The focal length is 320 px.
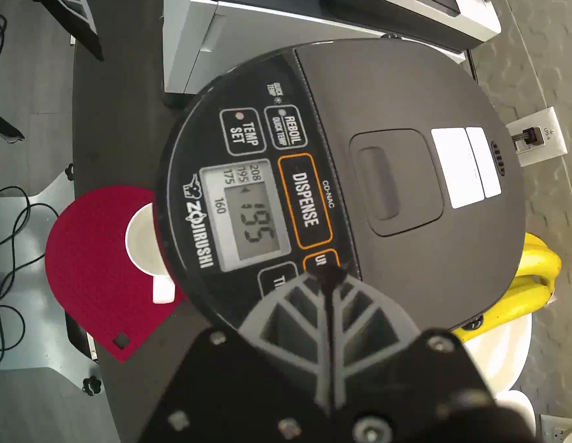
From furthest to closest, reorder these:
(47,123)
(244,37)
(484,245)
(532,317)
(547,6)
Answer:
(47,123) → (532,317) → (547,6) → (244,37) → (484,245)

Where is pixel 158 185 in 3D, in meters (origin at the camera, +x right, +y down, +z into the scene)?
(-0.053, -0.014, 0.133)

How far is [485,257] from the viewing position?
20.0cm

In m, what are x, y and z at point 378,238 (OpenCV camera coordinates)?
(0.047, 0.010, 0.160)

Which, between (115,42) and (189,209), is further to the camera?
(115,42)

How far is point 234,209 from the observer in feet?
0.451

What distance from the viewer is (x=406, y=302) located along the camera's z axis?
16.8cm

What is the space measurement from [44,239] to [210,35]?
1.073 meters

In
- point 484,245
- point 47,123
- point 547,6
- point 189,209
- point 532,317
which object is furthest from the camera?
point 47,123

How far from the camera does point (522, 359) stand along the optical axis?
0.414 m

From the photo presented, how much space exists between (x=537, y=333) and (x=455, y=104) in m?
0.483

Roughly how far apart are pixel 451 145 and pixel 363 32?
210 mm

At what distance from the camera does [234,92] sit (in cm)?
14.6

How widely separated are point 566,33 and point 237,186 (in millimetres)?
535

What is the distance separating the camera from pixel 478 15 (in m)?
0.320

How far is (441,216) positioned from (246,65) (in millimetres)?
139

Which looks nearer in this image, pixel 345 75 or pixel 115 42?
pixel 345 75

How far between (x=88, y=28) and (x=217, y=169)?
0.181m

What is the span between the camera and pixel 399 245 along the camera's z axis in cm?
16.5

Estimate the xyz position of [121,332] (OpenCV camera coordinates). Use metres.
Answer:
(-0.200, 0.136, 0.392)

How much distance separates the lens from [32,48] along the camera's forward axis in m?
1.106

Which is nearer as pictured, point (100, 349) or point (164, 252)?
point (164, 252)

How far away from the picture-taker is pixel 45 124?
1.118 meters
